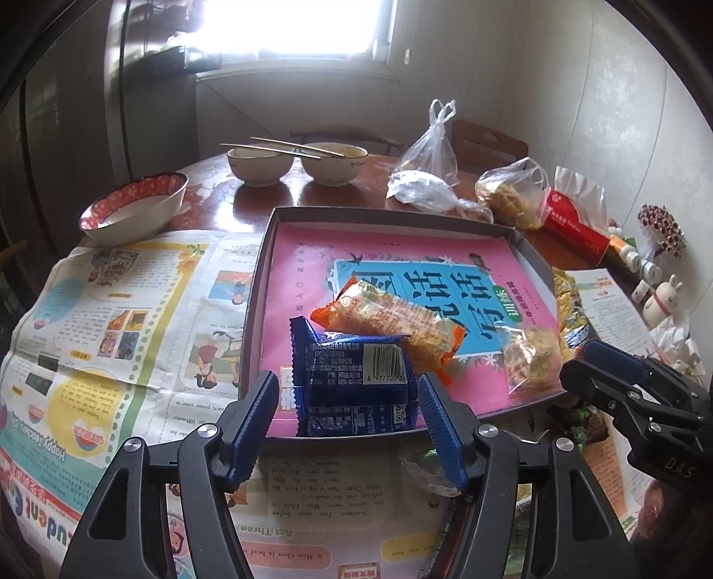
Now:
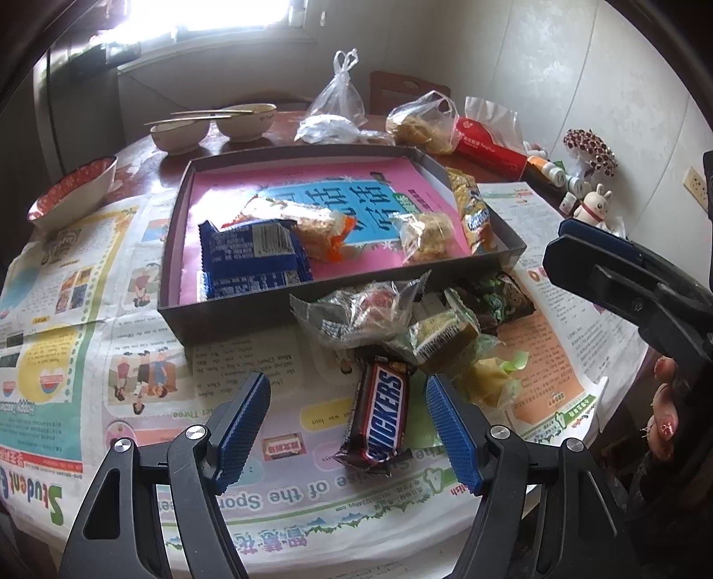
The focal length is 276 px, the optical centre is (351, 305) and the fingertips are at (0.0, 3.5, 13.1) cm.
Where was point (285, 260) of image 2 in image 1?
[396, 392]
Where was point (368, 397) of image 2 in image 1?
[454, 541]
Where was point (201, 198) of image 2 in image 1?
[284, 260]
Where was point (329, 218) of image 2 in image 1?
[441, 332]
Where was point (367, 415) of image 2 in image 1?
[450, 557]
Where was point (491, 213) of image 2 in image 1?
[589, 328]
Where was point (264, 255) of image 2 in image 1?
[373, 383]
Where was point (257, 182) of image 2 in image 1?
[348, 249]
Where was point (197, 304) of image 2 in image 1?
[294, 437]
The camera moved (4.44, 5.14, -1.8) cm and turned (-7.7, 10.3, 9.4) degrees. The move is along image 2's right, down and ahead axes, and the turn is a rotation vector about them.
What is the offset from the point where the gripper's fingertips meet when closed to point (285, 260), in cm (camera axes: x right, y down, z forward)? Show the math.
Same point in image 1: (396, 392)
Lens distortion: small
With the camera's turn undone = (396, 392) rotated by (7.7, -10.3, -9.4) degrees = (356, 348)
Disparity in y = 348 - 260 = 88 px
Pixels from centre = 348 - 305 = 43 px
Depth = (focal length * move down - pixels from centre * move ahead) / disparity = (276 * 5.14 - 43 * (-1.8)) / 88 = (1418.64 - (-77.4)) / 88 = 1496.04 / 88 = 17.0 cm
Right of the camera = (x - centre x) * depth / focal length = (285 - 351) * 17.0 / 276 = -4.1 cm
Down from the camera = (y - centre y) * depth / focal length = (260 - 305) * 17.0 / 276 = -2.8 cm
From the fingertips = (right, down, depth) - fingertips = (-4.1, -2.8, 17.0) - (0.0, 3.5, 13.1) = (-4.1, -6.3, 3.9) cm
Between the fingers? no
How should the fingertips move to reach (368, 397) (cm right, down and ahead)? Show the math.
Same point in image 1: (454, 541)
Lens distortion: too large to triangulate
Depth by eye ≈ 14.0 cm
Right of the camera ≈ 0.9 cm
Down from the camera ≈ 4.9 cm
From the fingertips = (right, down, depth) - fingertips = (0.9, 4.9, 14.0) - (0.0, 3.5, 13.1) = (0.9, 1.4, 0.9) cm
Between the fingers? maybe
